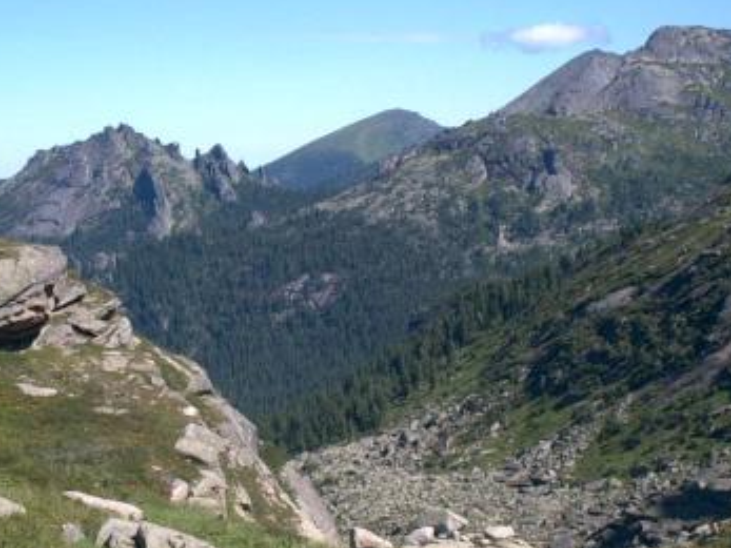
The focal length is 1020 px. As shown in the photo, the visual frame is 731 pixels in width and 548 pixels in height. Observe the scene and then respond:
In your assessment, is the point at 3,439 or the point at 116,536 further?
the point at 3,439

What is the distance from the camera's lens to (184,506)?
40.1m

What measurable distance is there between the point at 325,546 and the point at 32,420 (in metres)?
16.2

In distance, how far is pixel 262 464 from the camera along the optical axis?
177ft

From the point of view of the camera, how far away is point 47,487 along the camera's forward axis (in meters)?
36.9

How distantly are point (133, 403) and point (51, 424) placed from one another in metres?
5.52

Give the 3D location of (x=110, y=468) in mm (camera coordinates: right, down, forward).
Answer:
(-10558, 8072, 41541)

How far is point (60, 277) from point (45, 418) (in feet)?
44.7

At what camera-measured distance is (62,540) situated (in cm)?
2838

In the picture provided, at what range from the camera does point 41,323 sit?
179 ft

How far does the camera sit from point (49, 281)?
183ft

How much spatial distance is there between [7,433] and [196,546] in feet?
55.0

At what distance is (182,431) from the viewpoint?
48108 mm

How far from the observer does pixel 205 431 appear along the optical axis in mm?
49293

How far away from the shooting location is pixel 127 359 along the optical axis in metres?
57.4

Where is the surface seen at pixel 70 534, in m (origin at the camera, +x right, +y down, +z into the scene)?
(-8.63, 7.61, 29.22)

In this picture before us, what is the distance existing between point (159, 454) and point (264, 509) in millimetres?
6585

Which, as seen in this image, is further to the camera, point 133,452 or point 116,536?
point 133,452

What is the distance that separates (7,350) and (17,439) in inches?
448

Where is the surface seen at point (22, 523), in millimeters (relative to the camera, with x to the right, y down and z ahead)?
(-9841, 7154, 28601)
